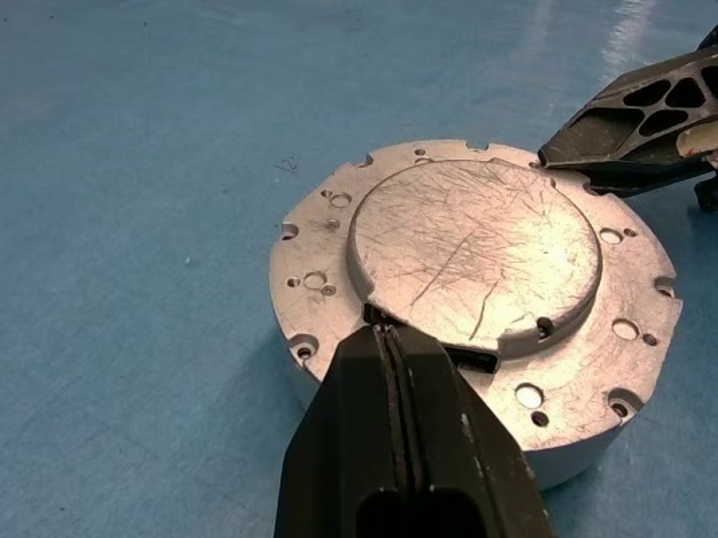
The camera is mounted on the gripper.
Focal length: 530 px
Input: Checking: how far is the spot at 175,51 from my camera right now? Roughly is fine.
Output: Around 30 cm.
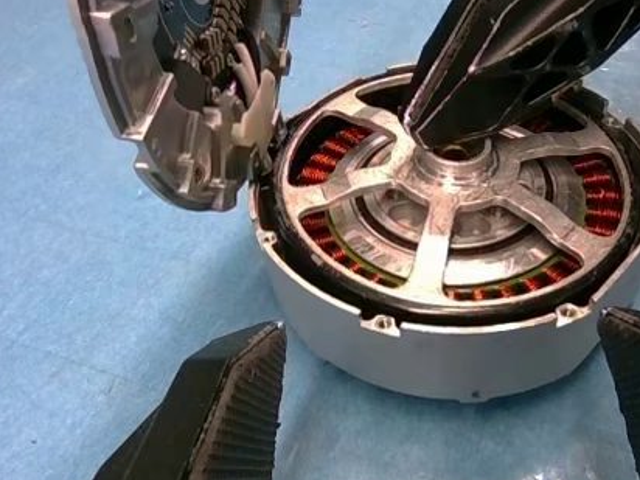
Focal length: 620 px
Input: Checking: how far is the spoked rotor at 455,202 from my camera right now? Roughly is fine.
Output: Around 13 cm.
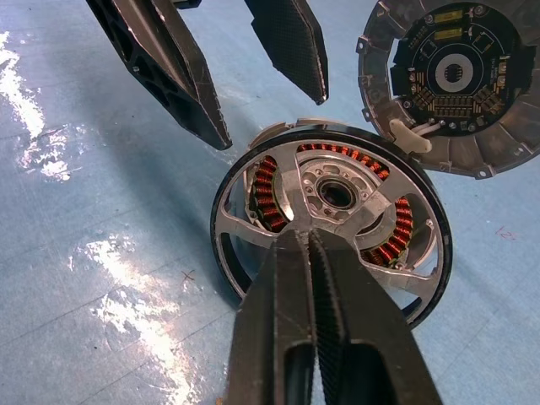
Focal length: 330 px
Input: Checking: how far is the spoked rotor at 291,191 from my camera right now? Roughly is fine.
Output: Around 13 cm.
